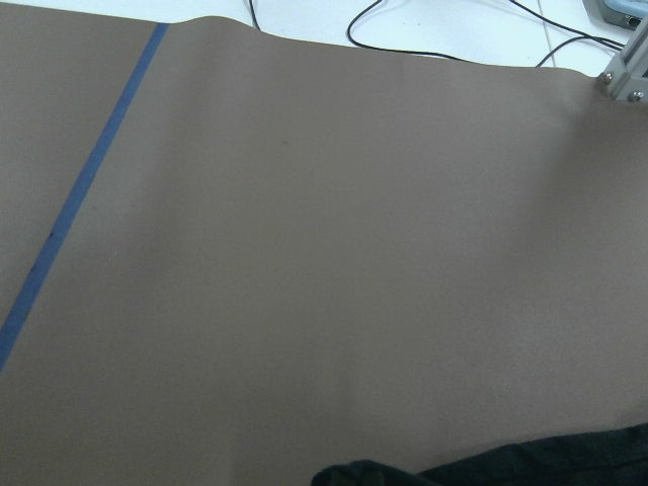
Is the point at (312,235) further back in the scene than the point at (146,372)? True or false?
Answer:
True
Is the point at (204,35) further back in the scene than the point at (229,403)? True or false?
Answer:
True
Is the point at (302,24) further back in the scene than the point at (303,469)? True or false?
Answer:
True
